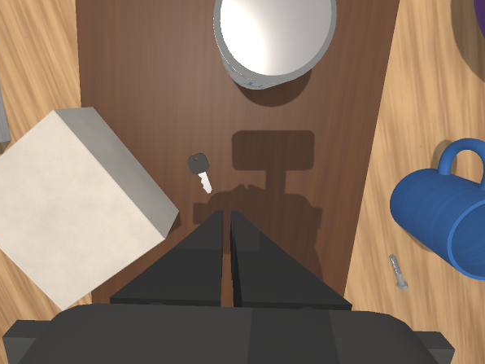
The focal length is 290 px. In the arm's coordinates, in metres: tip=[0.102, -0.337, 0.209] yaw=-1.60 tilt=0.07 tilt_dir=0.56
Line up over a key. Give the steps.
Key: pixel (200, 169)
Spot straight below the gripper: (230, 158)
Error right in the picture ≈ -0.031 m
Error up in the picture ≈ -0.012 m
Picture right, in the arm's axes = (cos(yaw), sin(yaw)) = (cos(-1.60), sin(-1.60)) = (-0.029, -1.000)
Picture up, in the arm's axes = (-sin(yaw), cos(yaw)) = (1.000, -0.029)
Move = error right × picture right + error up × picture up = -0.031 × (-0.029, -1.000) + (-0.012) × (1.000, -0.029) = (-0.011, 0.031) m
Target = tip + move = (0.102, -0.337) + (-0.011, 0.031) = (0.091, -0.306) m
Length of the move = √((-0.011)² + 0.031²) = 0.033 m
Lined up already (within 0.02 m)? 0.033 ≥ 0.02, so no
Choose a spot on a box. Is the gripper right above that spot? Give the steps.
Box: pixel (69, 204)
Spot straight below the gripper: (230, 158)
Error right in the picture ≈ -0.133 m
Error up in the picture ≈ -0.032 m
Picture right, in the arm's axes = (cos(yaw), sin(yaw)) = (cos(-1.60), sin(-1.60)) = (-0.029, -1.000)
Picture up, in the arm's axes = (-sin(yaw), cos(yaw)) = (1.000, -0.029)
Move = error right × picture right + error up × picture up = -0.133 × (-0.029, -1.000) + (-0.032) × (1.000, -0.029) = (-0.028, 0.134) m
Target = tip + move = (0.102, -0.337) + (-0.028, 0.134) = (0.074, -0.203) m
Length of the move = √((-0.028)² + 0.134²) = 0.137 m
Lined up (within 0.02 m)? 0.137 ≥ 0.02, so no
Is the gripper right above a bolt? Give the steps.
Bolt: pixel (398, 274)
Spot straight below the gripper: (230, 158)
Error right in the picture ≈ 0.188 m
Error up in the picture ≈ -0.118 m
Picture right, in the arm's axes = (cos(yaw), sin(yaw)) = (cos(-1.60), sin(-1.60)) = (-0.029, -1.000)
Picture up, in the arm's axes = (-sin(yaw), cos(yaw)) = (1.000, -0.029)
Move = error right × picture right + error up × picture up = 0.188 × (-0.029, -1.000) + (-0.118) × (1.000, -0.029) = (-0.123, -0.185) m
Target = tip + move = (0.102, -0.337) + (-0.123, -0.185) = (-0.021, -0.522) m
Length of the move = √((-0.123)² + (-0.185)²) = 0.222 m
Lined up (within 0.02 m)? 0.222 ≥ 0.02, so no
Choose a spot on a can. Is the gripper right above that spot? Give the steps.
Can: pixel (273, 25)
Spot straight below the gripper: (230, 158)
Error right in the picture ≈ 0.019 m
Error up in the picture ≈ 0.099 m
Picture right, in the arm's axes = (cos(yaw), sin(yaw)) = (cos(-1.60), sin(-1.60)) = (-0.029, -1.000)
Picture up, in the arm's axes = (-sin(yaw), cos(yaw)) = (1.000, -0.029)
Move = error right × picture right + error up × picture up = 0.019 × (-0.029, -1.000) + 0.099 × (1.000, -0.029) = (0.098, -0.022) m
Target = tip + move = (0.102, -0.337) + (0.098, -0.022) = (0.200, -0.359) m
Length of the move = √(0.098² + (-0.022)²) = 0.100 m
Lined up (within 0.02 m)? 0.100 ≥ 0.02, so no
